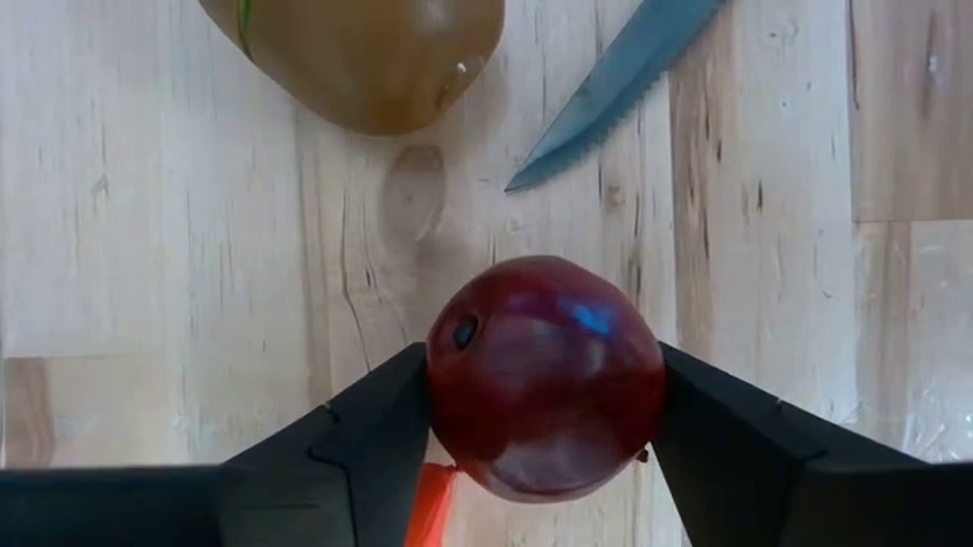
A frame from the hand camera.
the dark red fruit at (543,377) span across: 0.044 m
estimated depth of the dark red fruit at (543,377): 0.085 m
